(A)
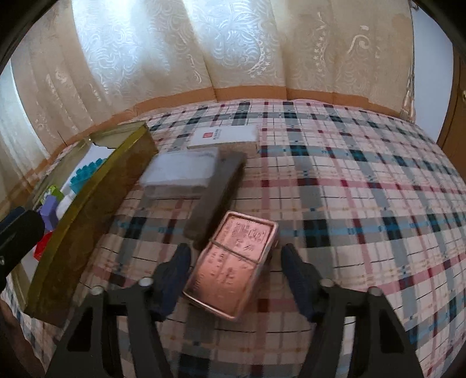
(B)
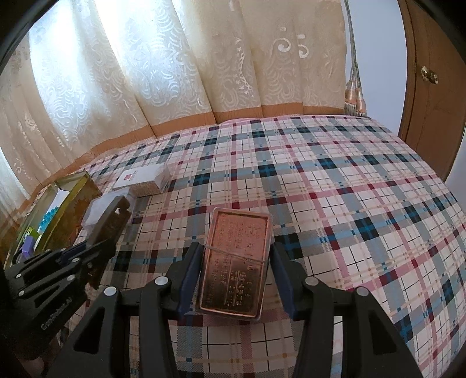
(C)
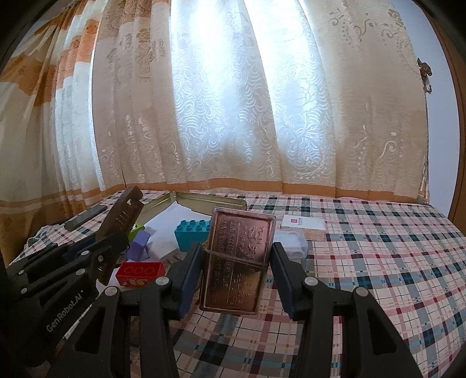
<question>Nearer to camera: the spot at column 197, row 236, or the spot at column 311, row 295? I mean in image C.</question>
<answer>It looks like the spot at column 311, row 295 is nearer.</answer>
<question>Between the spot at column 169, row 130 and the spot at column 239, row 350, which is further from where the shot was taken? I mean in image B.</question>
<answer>The spot at column 169, row 130 sits farther back.</answer>
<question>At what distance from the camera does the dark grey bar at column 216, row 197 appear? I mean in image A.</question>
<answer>It's 136 mm away.</answer>
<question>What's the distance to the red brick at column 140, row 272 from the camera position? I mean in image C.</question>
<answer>I'd estimate 194 mm.</answer>
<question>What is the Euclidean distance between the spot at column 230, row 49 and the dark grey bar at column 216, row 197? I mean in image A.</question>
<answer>Estimated: 297 mm.</answer>
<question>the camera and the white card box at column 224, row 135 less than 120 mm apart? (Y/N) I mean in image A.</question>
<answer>N</answer>
